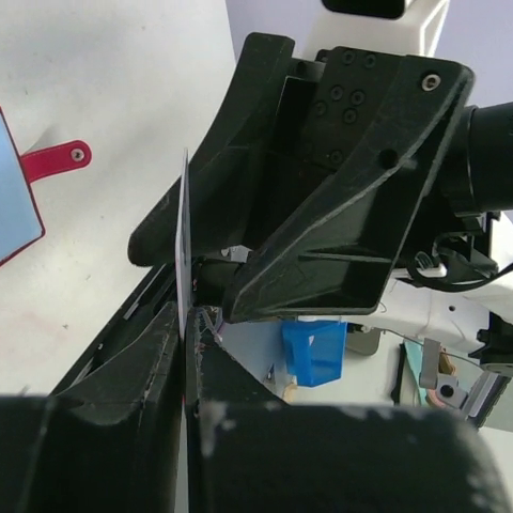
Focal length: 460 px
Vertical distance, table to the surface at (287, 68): 21.9 cm.
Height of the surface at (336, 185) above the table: 25.1 cm.
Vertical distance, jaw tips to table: 21.4 cm.
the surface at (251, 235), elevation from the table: 20.0 cm.
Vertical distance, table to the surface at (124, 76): 0.0 cm.
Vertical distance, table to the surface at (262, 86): 21.2 cm.
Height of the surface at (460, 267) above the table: 30.1 cm.
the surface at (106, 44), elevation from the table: 0.0 cm.
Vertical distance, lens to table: 28.4 cm.
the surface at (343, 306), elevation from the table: 25.3 cm.
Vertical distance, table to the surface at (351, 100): 24.8 cm.
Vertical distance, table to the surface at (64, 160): 2.1 cm.
